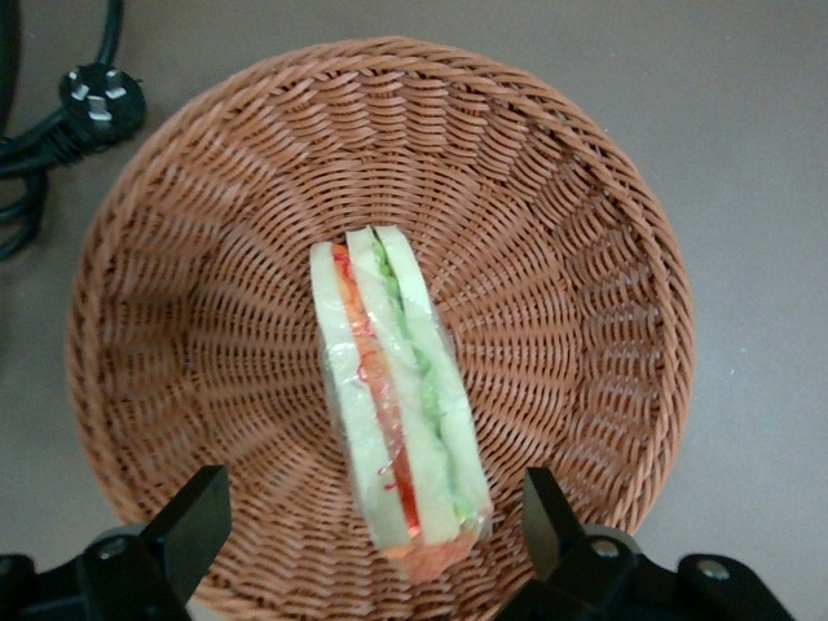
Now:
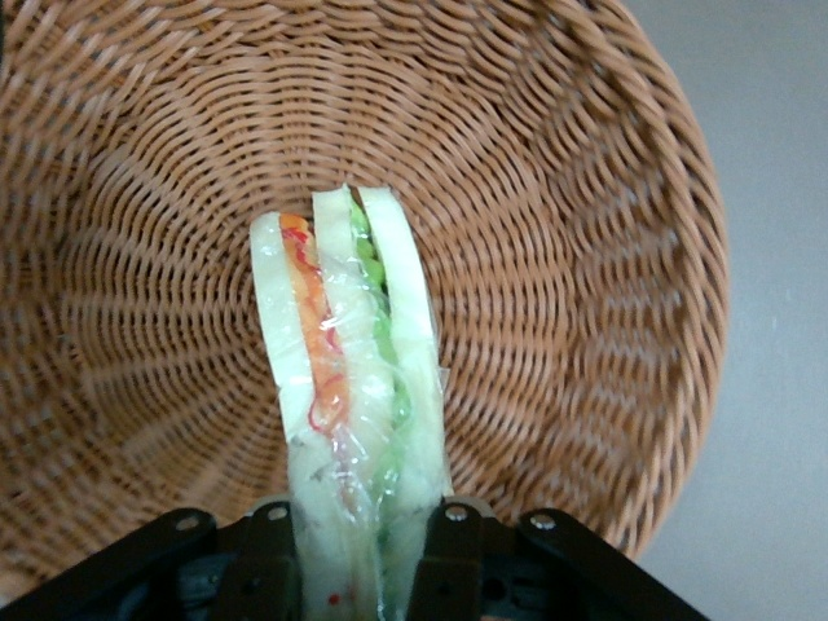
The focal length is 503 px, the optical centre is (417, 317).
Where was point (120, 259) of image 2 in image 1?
[239, 306]
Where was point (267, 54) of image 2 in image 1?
[359, 159]
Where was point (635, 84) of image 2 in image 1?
[632, 209]
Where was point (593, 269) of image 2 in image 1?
[596, 328]
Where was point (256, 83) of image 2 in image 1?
[351, 180]
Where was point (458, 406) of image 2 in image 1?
[491, 428]
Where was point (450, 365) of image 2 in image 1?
[487, 396]
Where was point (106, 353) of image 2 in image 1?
[222, 378]
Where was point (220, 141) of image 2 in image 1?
[322, 222]
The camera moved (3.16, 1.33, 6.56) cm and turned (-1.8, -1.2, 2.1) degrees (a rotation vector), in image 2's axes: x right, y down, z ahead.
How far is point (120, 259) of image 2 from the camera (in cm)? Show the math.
In image 1: (239, 306)
Lens distortion: small
With the camera's turn undone = (239, 306) rotated by (1.8, 1.2, -2.1) degrees = (250, 297)
Shift in x = 250 − 120 = 130 px
Pixels from centre = 250 − 417 = -167 px
Depth = (focal length × move right − pixels from centre × move ahead) ÷ shift = (503 × 3.16 − (-167) × 6.56) ÷ 130 = (1589.48 − (-1095.52)) ÷ 130 = 2685 ÷ 130 = 20.7 cm
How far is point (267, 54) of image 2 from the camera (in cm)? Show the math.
In image 1: (359, 159)
Lens distortion: small
With the camera's turn undone = (359, 159) rotated by (1.8, 1.2, -2.1) degrees = (363, 144)
Shift in x = 363 − 267 = 96 px
Pixels from centre = 363 − 417 = -54 px
Depth = (focal length × move right − pixels from centre × move ahead) ÷ shift = (503 × 3.16 − (-54) × 6.56) ÷ 96 = (1589.48 − (-354.24)) ÷ 96 = 1943.72 ÷ 96 = 20.2 cm
